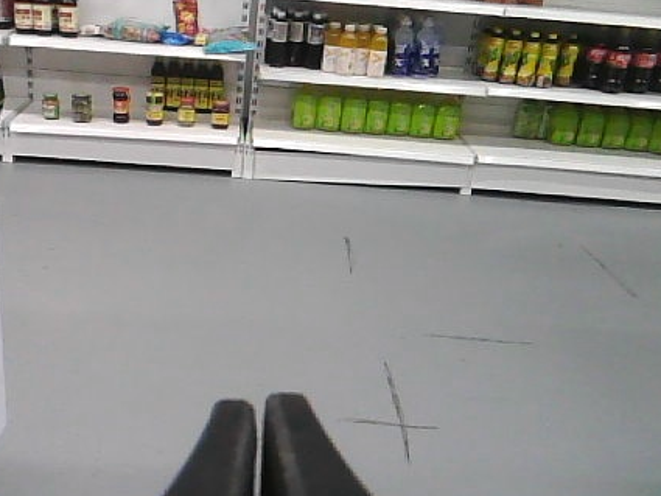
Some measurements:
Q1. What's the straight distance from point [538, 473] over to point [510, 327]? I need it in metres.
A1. 0.62

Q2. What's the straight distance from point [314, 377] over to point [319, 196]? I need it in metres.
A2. 1.25

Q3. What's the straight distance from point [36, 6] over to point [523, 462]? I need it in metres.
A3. 2.34

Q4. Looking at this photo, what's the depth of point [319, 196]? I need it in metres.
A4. 2.97

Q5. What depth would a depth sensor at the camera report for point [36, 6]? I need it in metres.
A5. 2.83

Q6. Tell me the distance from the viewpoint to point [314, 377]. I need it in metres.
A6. 1.82

